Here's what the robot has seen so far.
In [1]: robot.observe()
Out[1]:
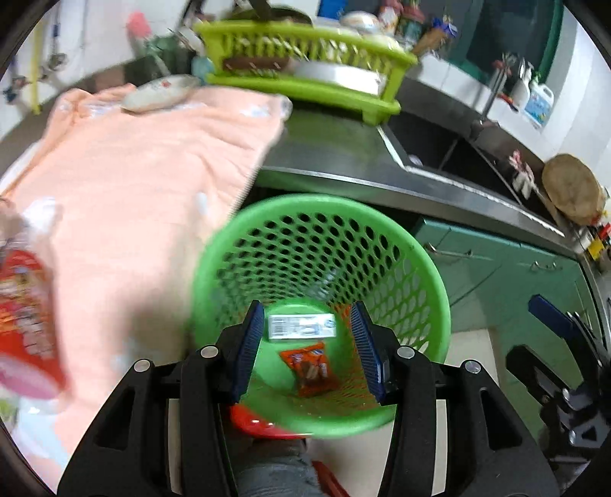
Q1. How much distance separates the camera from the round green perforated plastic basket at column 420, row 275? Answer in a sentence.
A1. I'd estimate 26.9 cm.

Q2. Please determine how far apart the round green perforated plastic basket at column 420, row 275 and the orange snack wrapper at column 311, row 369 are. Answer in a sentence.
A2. My estimate is 23.6 cm.

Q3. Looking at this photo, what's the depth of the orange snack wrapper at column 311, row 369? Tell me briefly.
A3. 36.2 cm.

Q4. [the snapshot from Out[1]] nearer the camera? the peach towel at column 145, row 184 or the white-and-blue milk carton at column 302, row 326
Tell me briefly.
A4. The peach towel.

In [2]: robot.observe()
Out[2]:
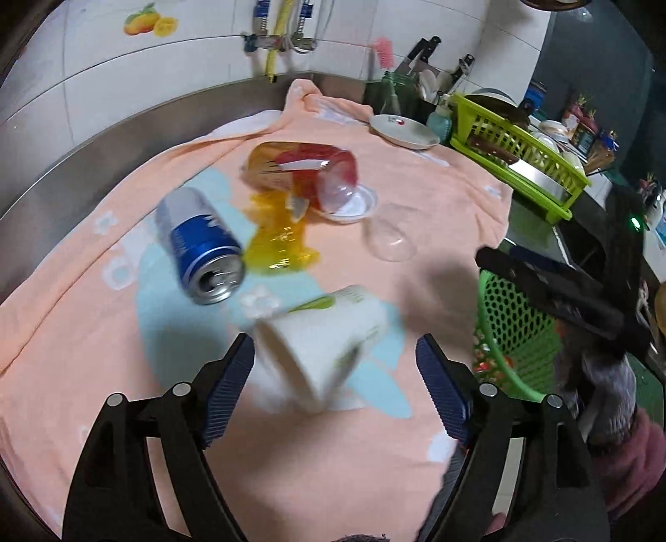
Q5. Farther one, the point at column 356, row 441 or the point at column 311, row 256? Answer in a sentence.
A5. I think the point at column 311, row 256.

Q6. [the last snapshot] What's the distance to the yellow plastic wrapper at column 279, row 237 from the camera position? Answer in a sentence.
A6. The yellow plastic wrapper at column 279, row 237 sits about 22.9 cm away.

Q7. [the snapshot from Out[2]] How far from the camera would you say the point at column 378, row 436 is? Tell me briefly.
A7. Maybe 16.9 cm.

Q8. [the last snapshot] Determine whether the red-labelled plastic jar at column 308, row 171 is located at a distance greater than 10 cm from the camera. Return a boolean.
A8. True

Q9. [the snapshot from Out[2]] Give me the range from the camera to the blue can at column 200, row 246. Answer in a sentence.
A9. That's 18.0 cm.

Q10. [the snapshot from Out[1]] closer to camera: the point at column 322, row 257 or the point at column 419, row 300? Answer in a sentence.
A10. That would be the point at column 419, row 300.

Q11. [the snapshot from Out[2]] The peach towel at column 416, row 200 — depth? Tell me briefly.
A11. 38.9 cm from the camera.

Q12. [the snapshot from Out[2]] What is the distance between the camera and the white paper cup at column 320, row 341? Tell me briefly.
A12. Approximately 15.0 cm.

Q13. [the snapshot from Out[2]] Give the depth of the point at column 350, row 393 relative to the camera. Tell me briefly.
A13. 19.1 cm or so.

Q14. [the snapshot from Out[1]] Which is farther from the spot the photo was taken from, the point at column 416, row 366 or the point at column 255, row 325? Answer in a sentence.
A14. That would be the point at column 255, row 325.

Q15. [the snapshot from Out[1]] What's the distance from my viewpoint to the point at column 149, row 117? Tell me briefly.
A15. Somewhere near 31.5 cm.

